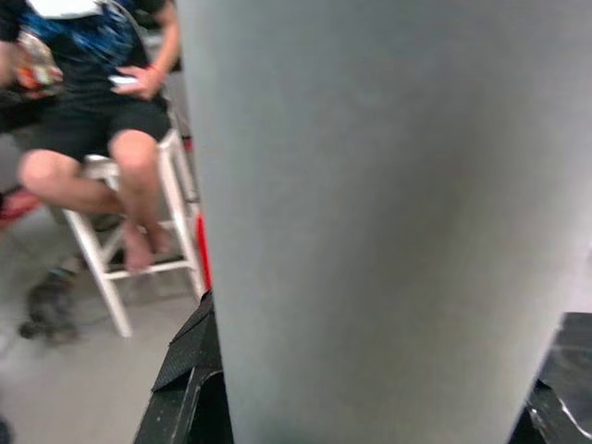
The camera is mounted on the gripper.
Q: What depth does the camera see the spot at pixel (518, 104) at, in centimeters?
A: Approximately 4.9 centimeters
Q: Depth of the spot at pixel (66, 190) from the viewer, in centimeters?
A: Approximately 98.0 centimeters
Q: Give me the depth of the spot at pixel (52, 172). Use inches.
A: Approximately 37.8 inches
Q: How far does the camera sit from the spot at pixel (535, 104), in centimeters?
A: Approximately 5.0 centimeters
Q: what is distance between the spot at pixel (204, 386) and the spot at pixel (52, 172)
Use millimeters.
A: Approximately 1096 millimeters
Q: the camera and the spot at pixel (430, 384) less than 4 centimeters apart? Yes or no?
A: No
